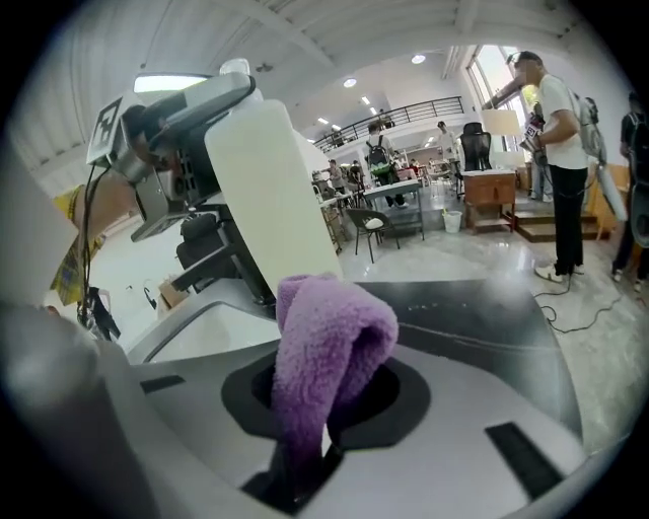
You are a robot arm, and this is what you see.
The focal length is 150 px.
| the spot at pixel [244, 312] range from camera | 276 millimetres |
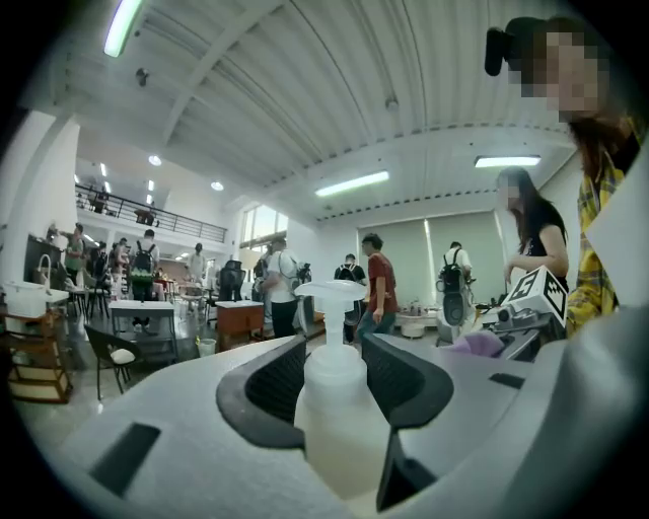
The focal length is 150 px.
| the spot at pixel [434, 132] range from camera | 1407 millimetres |
